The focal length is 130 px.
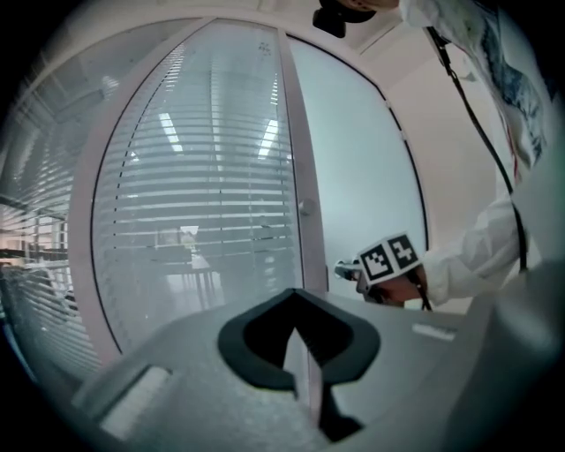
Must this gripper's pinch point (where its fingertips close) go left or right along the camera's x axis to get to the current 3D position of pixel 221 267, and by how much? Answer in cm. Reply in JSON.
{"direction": "left", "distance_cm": 10.6}

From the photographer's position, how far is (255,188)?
0.706 ft

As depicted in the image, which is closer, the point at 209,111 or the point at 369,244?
the point at 209,111

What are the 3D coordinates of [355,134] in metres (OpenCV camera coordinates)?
(0.241, -0.316, 0.387)

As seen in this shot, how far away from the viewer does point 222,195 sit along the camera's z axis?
19.2 cm

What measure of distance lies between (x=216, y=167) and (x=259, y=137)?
10.4 cm

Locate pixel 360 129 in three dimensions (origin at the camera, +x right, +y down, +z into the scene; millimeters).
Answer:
(284, -367, 411)

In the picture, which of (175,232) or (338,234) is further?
(338,234)

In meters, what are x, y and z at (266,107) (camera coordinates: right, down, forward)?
(-0.047, -0.262, 0.239)

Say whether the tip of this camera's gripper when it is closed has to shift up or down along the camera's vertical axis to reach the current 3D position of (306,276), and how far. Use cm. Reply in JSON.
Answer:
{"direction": "down", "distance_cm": 4.4}

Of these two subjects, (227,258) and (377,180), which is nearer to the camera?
(227,258)

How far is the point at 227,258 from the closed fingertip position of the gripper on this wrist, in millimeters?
124

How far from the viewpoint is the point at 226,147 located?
0.200 meters

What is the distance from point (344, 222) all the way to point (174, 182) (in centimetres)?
35.5

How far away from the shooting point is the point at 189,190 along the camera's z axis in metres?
0.172

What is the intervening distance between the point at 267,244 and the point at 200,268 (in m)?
0.110

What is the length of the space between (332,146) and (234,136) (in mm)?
259

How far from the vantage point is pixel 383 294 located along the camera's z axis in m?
0.201

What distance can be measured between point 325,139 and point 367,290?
37.4 centimetres

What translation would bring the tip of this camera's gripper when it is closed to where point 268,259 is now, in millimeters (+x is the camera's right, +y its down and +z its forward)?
(-38, 6, 102)

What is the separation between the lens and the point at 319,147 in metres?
0.309

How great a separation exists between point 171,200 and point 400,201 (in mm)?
724

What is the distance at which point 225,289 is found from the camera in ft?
0.591

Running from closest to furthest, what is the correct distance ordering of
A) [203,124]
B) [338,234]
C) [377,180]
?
[203,124]
[338,234]
[377,180]

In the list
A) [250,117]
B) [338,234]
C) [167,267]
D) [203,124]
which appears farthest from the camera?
[338,234]

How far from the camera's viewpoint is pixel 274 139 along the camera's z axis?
23.9 centimetres

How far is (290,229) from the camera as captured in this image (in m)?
0.232
